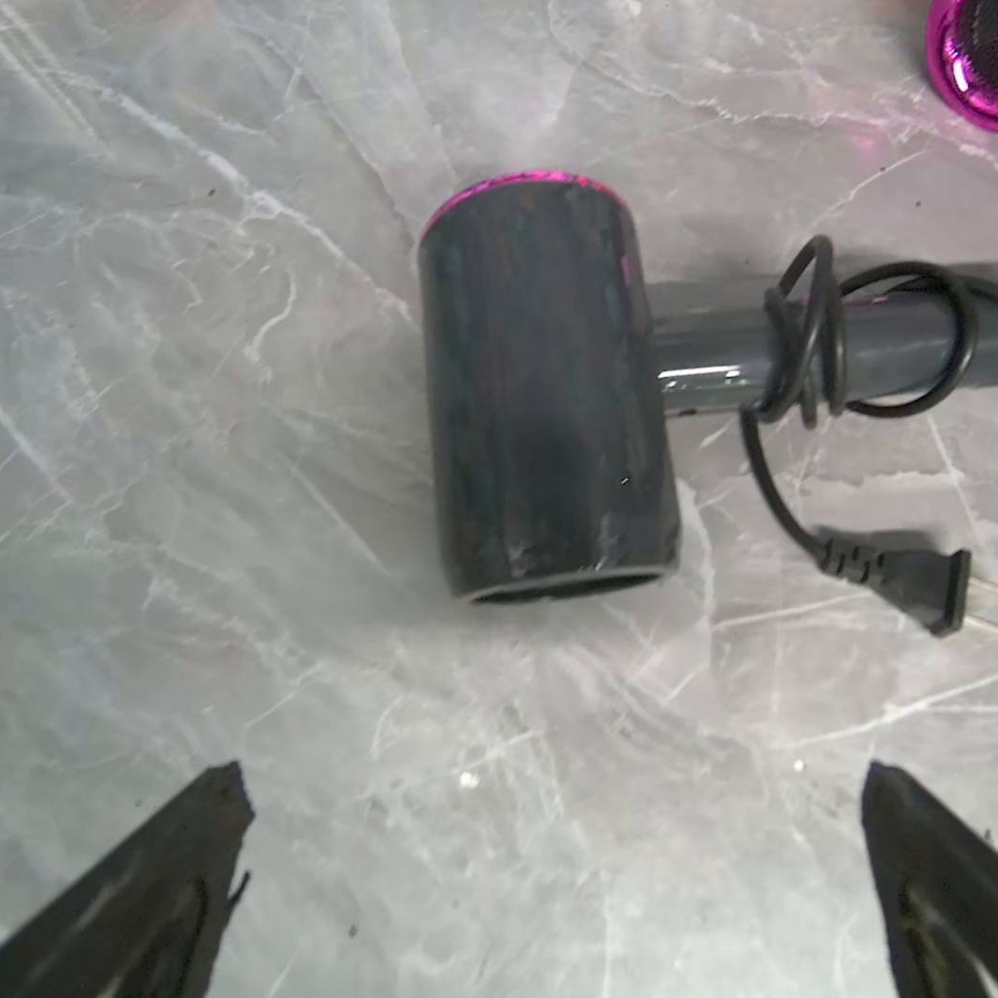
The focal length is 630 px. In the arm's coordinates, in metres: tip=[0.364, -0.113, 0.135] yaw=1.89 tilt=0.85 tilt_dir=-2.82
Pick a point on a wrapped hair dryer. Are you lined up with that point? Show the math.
Wrapped hair dryer: at (540, 389)
Where the gripper would land if lowered straight down: (567, 752)
Gap right in the image ~ -0.007 m
Gap up in the image ~ 0.089 m
Image right, in the arm's axes = (cos(yaw), sin(yaw)) = (cos(1.89), sin(1.89)) = (-0.314, 0.949)
Image up, in the arm's axes = (-sin(yaw), cos(yaw)) = (-0.949, -0.314)
Move = gap right * image right + gap up * image up = -0.007 * (-0.314, 0.949) + 0.089 * (-0.949, -0.314) = (-0.082, -0.035) m
Goal = tip + move = (0.364, -0.113) + (-0.082, -0.035) = (0.282, -0.148) m
Distance to move = sqrt((-0.082)**2 + (-0.035)**2) = 0.089 m
Lined up (within 0.02 m)? 0.089 >= 0.02, so no
